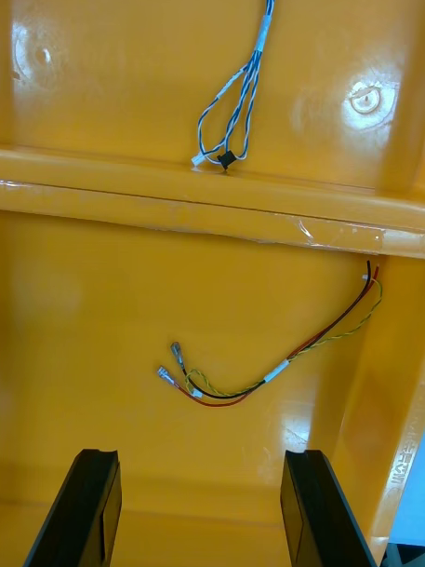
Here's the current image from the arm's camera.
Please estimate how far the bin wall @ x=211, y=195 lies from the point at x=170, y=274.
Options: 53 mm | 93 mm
93 mm
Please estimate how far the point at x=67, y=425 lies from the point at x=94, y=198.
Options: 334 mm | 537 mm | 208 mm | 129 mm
208 mm
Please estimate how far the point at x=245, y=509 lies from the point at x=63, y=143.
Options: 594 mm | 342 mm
342 mm
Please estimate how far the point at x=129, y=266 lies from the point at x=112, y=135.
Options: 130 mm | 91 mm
91 mm
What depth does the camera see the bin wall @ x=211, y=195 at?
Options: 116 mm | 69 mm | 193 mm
193 mm
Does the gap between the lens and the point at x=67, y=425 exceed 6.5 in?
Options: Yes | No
Yes
